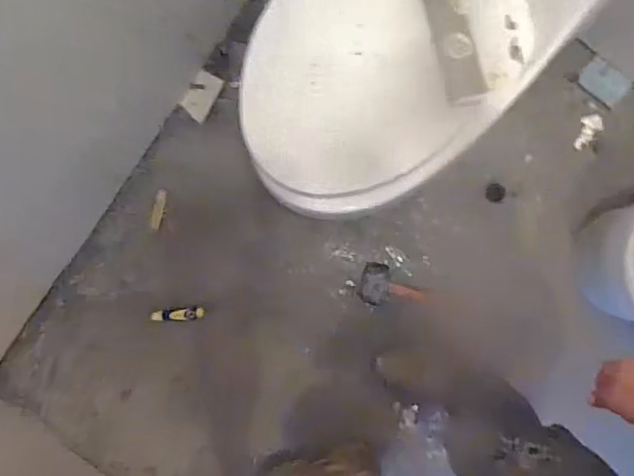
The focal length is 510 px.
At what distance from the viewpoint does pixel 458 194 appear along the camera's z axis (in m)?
1.215

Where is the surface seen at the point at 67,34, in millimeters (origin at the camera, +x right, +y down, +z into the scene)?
(-528, -430, 1074)

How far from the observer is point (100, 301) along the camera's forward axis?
127.6 centimetres

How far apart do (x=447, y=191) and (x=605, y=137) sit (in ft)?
1.358

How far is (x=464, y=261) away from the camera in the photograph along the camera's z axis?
1.241 meters

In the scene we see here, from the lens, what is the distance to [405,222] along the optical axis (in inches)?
48.55

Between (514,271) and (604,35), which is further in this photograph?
(604,35)

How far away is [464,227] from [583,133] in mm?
368

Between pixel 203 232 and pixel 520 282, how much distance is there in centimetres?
79.4

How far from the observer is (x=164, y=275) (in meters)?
1.305

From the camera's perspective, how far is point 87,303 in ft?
4.184

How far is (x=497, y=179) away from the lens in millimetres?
1199

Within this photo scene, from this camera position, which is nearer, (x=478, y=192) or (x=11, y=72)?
(x=11, y=72)

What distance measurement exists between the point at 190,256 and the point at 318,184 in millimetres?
627

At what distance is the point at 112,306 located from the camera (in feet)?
4.190

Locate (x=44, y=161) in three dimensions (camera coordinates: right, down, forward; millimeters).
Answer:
(-569, -159, 1066)

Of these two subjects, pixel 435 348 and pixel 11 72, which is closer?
pixel 11 72

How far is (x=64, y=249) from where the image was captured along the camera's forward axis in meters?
1.222

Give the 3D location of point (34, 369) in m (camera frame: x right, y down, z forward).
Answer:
(-0.696, 0.324, 1.273)

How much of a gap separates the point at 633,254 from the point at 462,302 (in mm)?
409

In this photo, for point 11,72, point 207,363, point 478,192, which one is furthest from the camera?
point 207,363

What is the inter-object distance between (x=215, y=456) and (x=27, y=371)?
20.11 inches

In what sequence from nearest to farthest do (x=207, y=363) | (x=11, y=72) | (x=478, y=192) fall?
(x=11, y=72)
(x=478, y=192)
(x=207, y=363)
